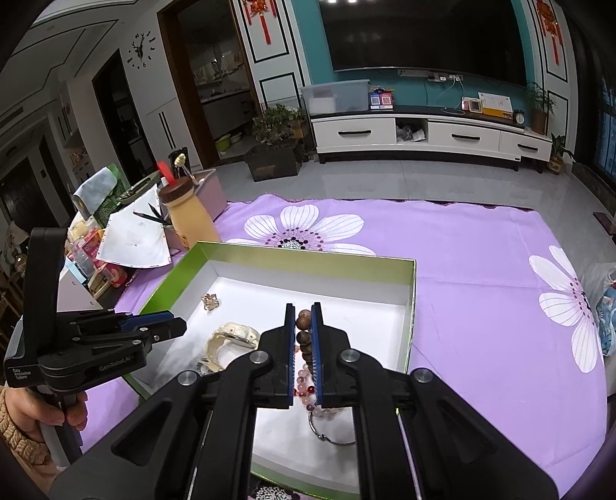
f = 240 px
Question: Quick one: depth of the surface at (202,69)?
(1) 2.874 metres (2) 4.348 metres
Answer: 1

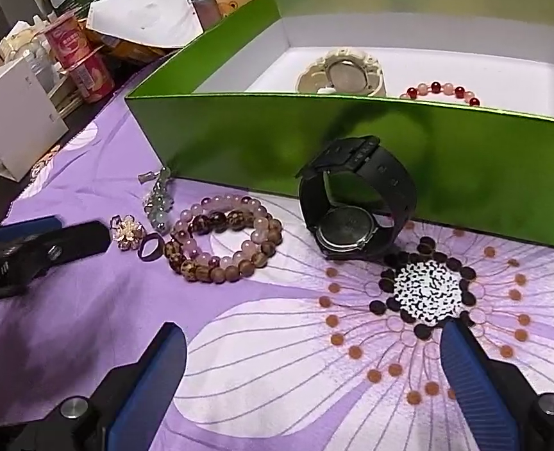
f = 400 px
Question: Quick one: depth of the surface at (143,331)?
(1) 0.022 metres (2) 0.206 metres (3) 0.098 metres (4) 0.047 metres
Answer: 2

